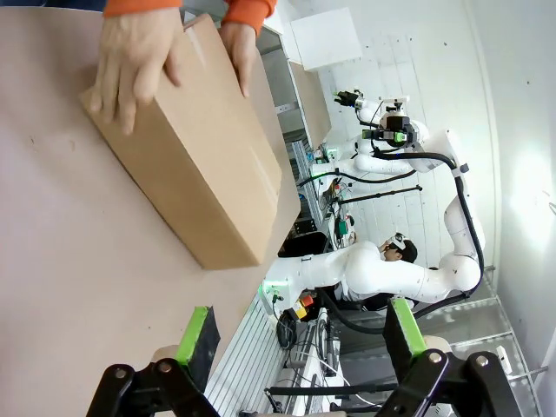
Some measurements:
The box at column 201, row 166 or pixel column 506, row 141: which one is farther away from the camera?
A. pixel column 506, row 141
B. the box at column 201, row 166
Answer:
A. pixel column 506, row 141
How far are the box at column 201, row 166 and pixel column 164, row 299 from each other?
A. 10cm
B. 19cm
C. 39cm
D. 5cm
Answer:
B. 19cm
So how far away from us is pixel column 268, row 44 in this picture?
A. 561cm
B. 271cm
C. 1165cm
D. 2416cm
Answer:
B. 271cm
